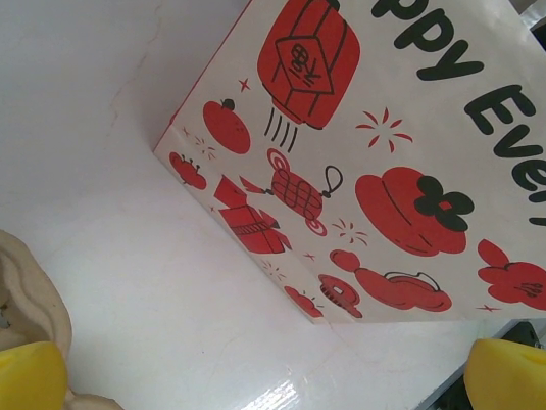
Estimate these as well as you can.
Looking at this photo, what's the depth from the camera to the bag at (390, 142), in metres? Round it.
The camera is 0.17 metres from the bag at (390, 142).
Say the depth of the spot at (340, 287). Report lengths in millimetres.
290 millimetres, roughly.
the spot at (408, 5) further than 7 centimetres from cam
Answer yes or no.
yes
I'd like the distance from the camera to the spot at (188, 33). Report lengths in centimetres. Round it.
Its depth is about 38 centimetres.
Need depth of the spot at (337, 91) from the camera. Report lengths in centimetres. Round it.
It's 17 centimetres away.
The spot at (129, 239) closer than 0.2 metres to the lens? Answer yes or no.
no
